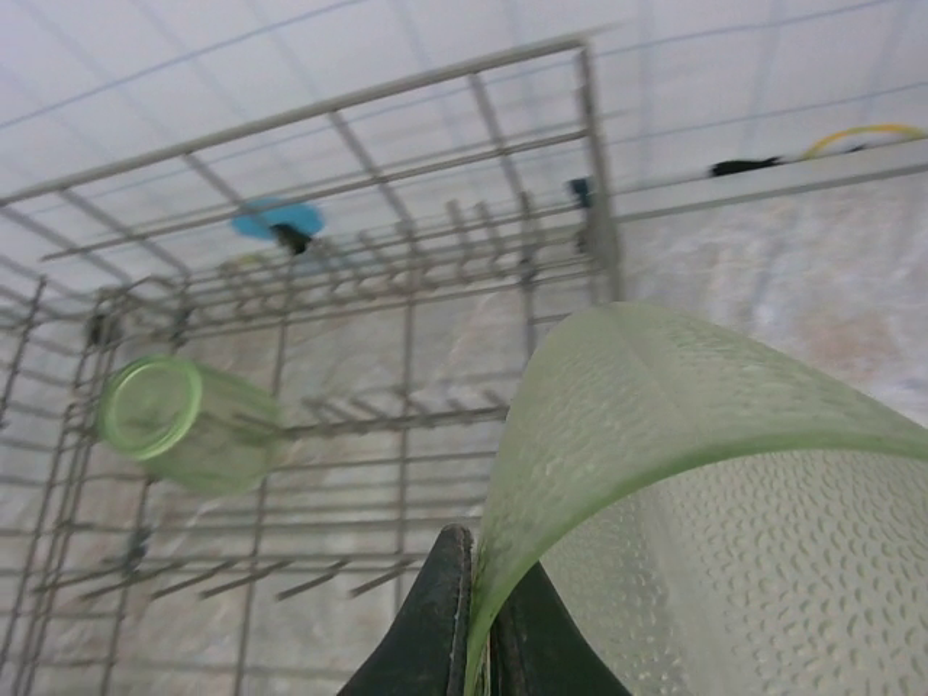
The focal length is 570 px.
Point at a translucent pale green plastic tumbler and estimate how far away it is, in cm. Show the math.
Location: (197, 427)
Edge pixels: (103, 393), (277, 457)
Size in pixels = √((277 − 103)² + (457 − 393)²) = 185 px
Actual size ≈ 11.5 cm
Distance = focal length × actual size ÷ size in pixels = 570 × 11.5 ÷ 185 = 35.4 cm
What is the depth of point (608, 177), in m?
0.450
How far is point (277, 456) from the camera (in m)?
0.403
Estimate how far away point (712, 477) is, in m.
0.124
